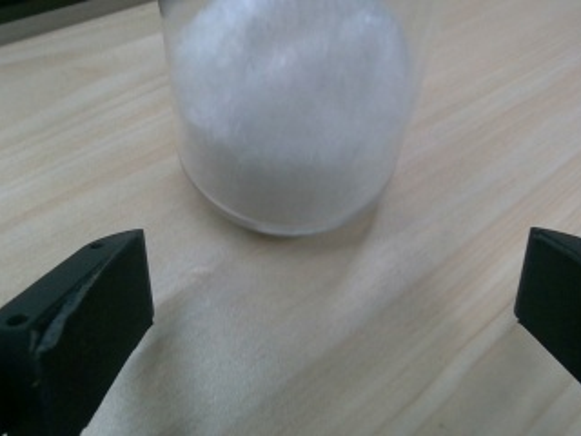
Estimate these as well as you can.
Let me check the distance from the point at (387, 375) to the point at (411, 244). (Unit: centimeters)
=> 4.5cm
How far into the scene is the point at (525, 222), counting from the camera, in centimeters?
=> 14.5cm
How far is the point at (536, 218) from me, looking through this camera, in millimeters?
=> 146mm
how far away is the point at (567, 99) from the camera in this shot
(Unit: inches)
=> 7.1in
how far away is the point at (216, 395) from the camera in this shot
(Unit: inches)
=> 4.3in
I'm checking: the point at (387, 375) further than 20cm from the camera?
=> no
